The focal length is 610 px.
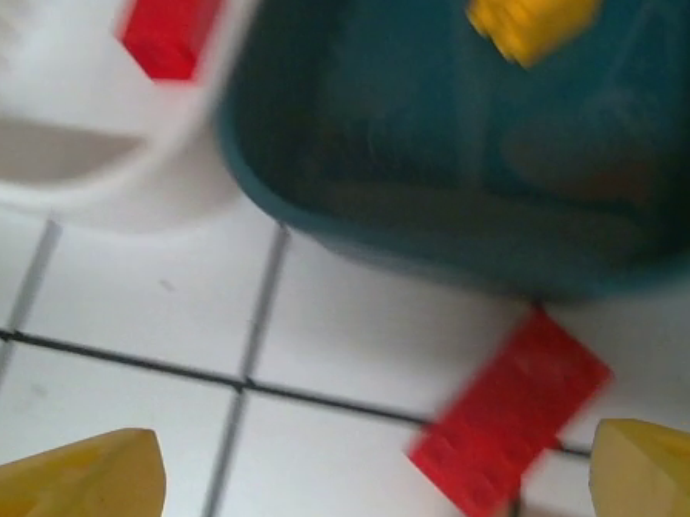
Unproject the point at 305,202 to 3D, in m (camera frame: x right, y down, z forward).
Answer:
(-0.015, -0.022, 0.237)

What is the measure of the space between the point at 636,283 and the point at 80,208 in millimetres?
162

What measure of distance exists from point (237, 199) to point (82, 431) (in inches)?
4.12

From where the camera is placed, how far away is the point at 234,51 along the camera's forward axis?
18.6 centimetres

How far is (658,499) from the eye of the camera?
73 mm

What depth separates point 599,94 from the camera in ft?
0.768

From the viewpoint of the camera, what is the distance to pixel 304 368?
222 mm

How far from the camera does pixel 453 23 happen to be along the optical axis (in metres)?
0.256

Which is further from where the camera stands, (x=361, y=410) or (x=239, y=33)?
(x=361, y=410)

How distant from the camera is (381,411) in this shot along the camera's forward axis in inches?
8.39

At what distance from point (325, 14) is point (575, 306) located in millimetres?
149

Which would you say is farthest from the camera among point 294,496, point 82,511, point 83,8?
point 83,8

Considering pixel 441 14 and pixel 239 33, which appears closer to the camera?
pixel 239 33

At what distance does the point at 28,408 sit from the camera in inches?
9.21

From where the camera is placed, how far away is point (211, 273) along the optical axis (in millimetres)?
240

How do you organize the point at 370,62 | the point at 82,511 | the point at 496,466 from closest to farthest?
the point at 82,511, the point at 496,466, the point at 370,62

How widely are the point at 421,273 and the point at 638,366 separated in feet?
0.261

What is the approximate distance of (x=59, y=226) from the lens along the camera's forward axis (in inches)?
10.14

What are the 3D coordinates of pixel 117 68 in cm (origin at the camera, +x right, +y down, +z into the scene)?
(-10.5, -8.8, 27.8)

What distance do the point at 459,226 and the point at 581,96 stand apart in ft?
0.240

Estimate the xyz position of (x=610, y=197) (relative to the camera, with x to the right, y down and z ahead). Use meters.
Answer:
(0.098, -0.022, 0.221)

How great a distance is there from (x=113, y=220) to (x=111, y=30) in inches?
4.57
